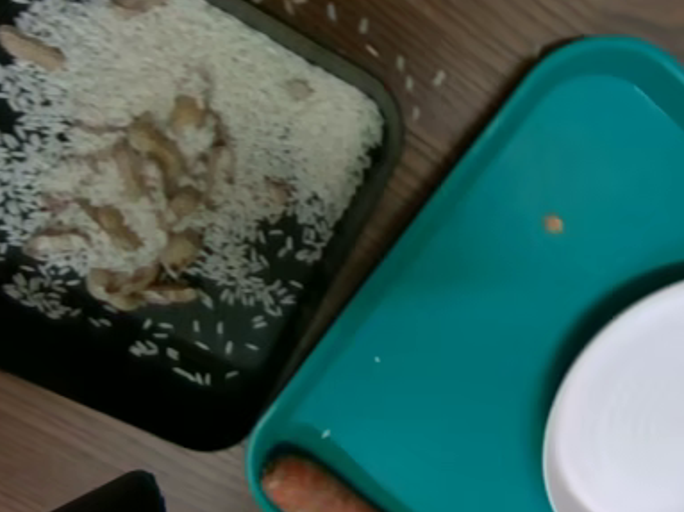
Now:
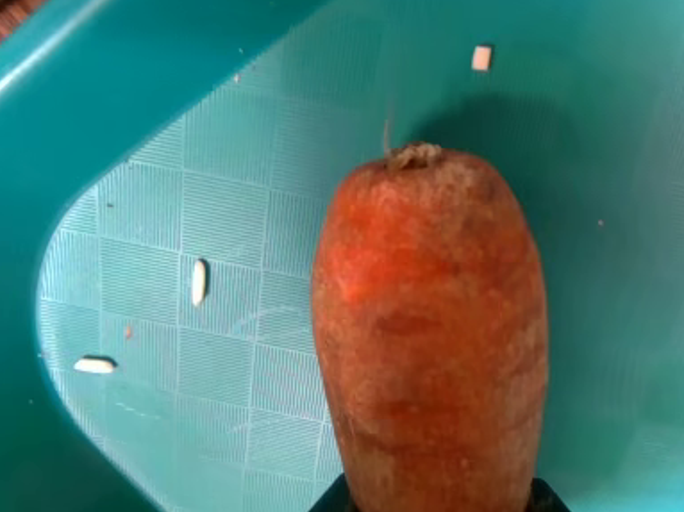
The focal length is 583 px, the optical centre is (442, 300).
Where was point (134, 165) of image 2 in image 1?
[298, 410]
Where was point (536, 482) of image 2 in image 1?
on the gripper
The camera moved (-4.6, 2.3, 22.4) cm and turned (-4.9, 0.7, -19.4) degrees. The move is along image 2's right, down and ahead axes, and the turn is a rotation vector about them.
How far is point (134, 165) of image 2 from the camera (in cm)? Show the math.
In image 1: (298, 410)
Lens distortion: small
With the camera's turn undone = (298, 410) rotated by (4.9, -0.7, 19.4) degrees = (272, 306)
Parallax in y = 306 - 165 = 141 px
Pixels from centre = 306 - 300 = 6 px
Depth = (focal length * move down - pixels from centre * move ahead) / parallax = (583 * 2.3 - 6 * 22.4) / 141 = (1340.9 - 134.4) / 141 = 1206.5 / 141 = 8.6 cm
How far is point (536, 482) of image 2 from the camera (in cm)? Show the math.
In image 1: it moves with the camera, so can't triangulate
Estimated depth ≈ 9.0 cm
